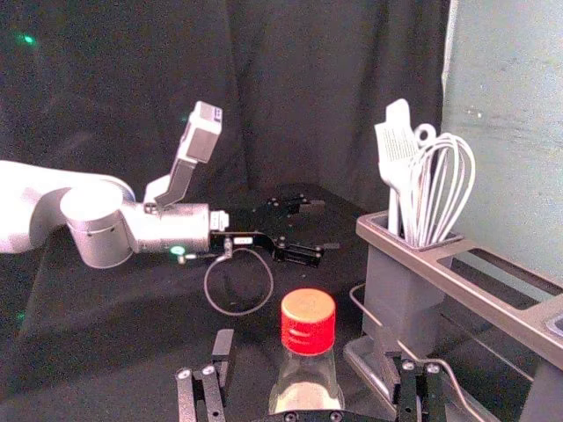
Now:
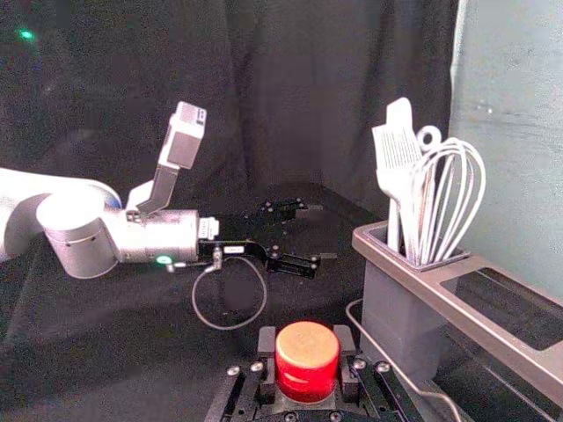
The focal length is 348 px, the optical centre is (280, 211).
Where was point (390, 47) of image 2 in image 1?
[384, 54]
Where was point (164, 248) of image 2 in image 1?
[178, 239]
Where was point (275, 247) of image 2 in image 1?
[282, 238]
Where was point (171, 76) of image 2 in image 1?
[175, 80]
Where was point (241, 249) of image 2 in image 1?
[250, 240]
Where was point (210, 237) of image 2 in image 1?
[221, 229]
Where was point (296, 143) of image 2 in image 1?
[294, 146]
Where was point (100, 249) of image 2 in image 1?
[118, 239]
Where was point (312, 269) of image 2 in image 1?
[317, 258]
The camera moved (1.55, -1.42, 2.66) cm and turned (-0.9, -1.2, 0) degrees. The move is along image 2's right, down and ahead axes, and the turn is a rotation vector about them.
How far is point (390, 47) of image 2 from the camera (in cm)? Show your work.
Match in image 1: (384, 54)
Lens distortion: small
With the camera's turn undone = (384, 54) rotated by (0.9, 1.2, 0) degrees = (393, 46)
Parallax in x = 393 - 390 = 3 px, too small to triangulate
Depth by eye ≈ 76.6 cm
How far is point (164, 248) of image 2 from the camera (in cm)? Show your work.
Match in image 1: (178, 239)
Lens distortion: small
With the camera's turn undone = (178, 239) rotated by (0.9, 1.2, 0) degrees = (186, 233)
Parallax in x = 186 - 164 = 22 px
Pixels from centre = 186 - 280 = -94 px
Depth = (focal length × move right - pixels from centre × move ahead) / parallax = (348 × 1.55 - (-94) × 2.66) / 22 = (539.4 - (-250.04)) / 22 = 789.44 / 22 = 35.9 cm
